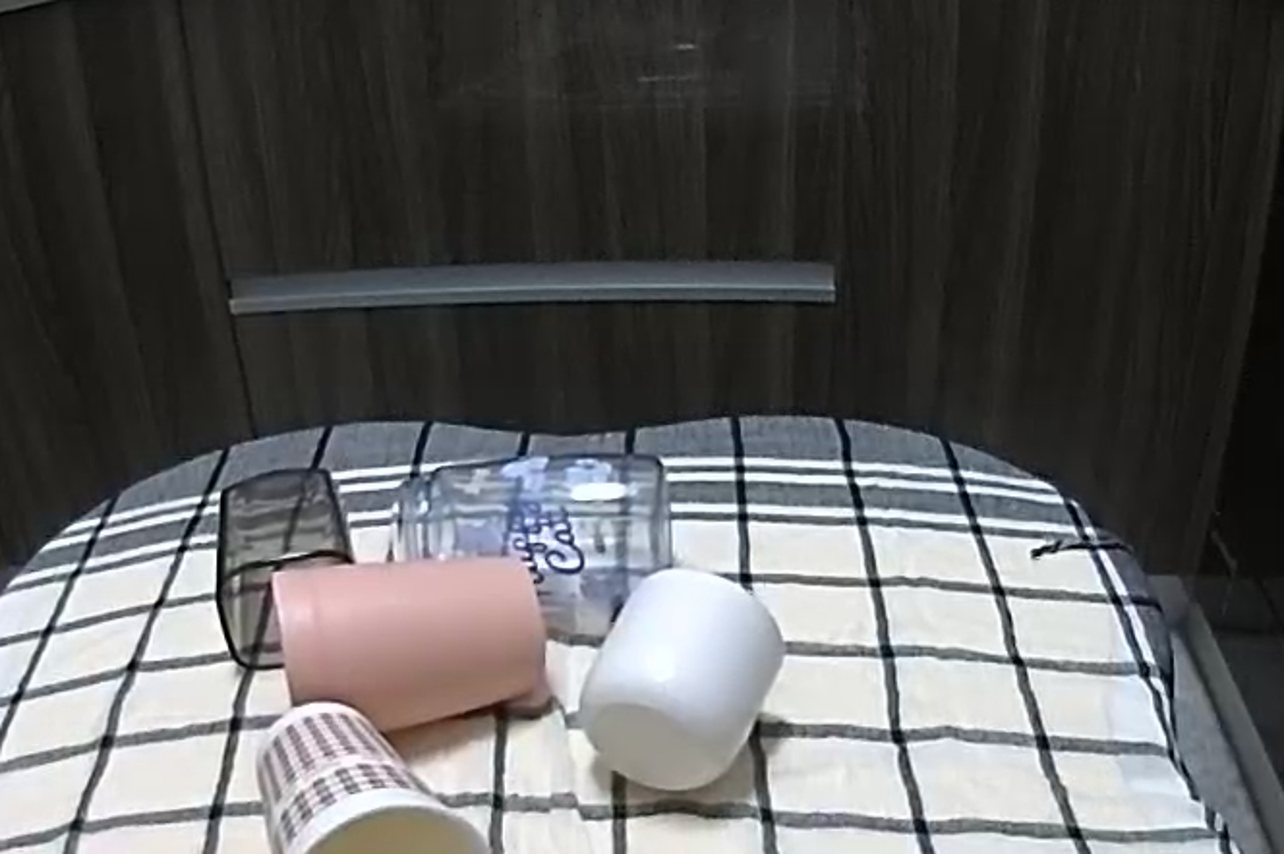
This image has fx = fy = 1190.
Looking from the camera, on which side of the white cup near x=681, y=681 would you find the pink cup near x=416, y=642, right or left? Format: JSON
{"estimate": "left"}
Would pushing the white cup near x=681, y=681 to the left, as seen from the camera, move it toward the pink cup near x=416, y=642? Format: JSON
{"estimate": "yes"}
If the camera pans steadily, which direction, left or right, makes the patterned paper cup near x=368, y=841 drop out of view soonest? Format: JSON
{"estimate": "right"}
